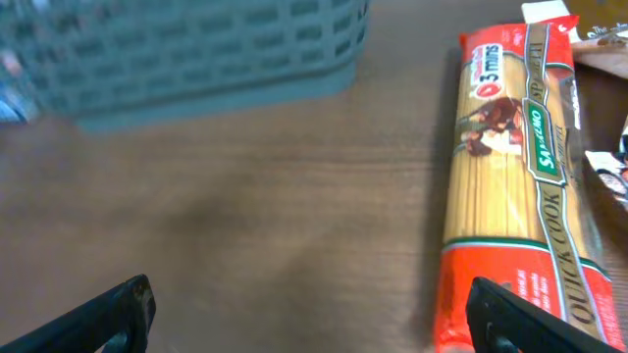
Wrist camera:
Query: tcp to the pasta packet along the approach axis, how far
Measure in cm.
Result: 7.0 centimetres
Query: Is the target, the pasta packet, left or right of where the fingers are?
Result: right
